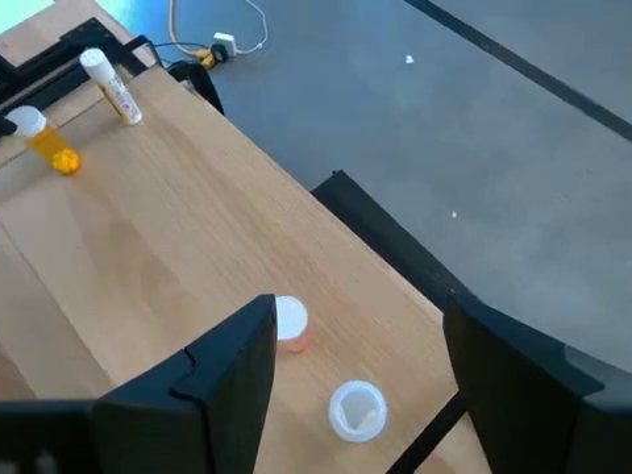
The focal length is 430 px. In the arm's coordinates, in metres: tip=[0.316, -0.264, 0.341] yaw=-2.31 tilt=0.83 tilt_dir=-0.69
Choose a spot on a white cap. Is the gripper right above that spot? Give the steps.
White cap: pixel (358, 410)
Where the gripper would land: (359, 388)
Gap right in the picture ~ -0.001 m
Gap up in the picture ~ -0.011 m
Picture right, in the arm's axes = (cos(yaw), sin(yaw)) = (cos(-2.31), sin(-2.31)) = (-0.674, -0.739)
Picture up, in the arm's axes = (-sin(yaw), cos(yaw)) = (0.739, -0.674)
Move = gap right * picture right + gap up * picture up = -0.001 * (-0.674, -0.739) + (-0.011) * (0.739, -0.674) = (-0.007, 0.008) m
Goal = tip + move = (0.316, -0.264) + (-0.007, 0.008) = (0.309, -0.256) m
Distance to move = sqrt((-0.007)**2 + 0.008**2) = 0.011 m
Lined up (within 0.02 m)? 0.011 < 0.02, so yes
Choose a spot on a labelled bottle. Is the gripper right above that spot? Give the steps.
Labelled bottle: pixel (98, 66)
Where the gripper would land: (359, 388)
Gap right in the picture ~ -0.196 m
Gap up in the picture ~ 0.234 m
Picture right, in the arm's axes = (cos(yaw), sin(yaw)) = (cos(-2.31), sin(-2.31)) = (-0.674, -0.739)
Picture up, in the arm's axes = (-sin(yaw), cos(yaw)) = (0.739, -0.674)
Move = gap right * picture right + gap up * picture up = -0.196 * (-0.674, -0.739) + 0.234 * (0.739, -0.674) = (0.305, -0.013) m
Goal = tip + move = (0.316, -0.264) + (0.305, -0.013) = (0.621, -0.277) m
Distance to move = sqrt(0.305**2 + (-0.013)**2) = 0.305 m
Lined up (within 0.02 m)? 0.305 >= 0.02, so no
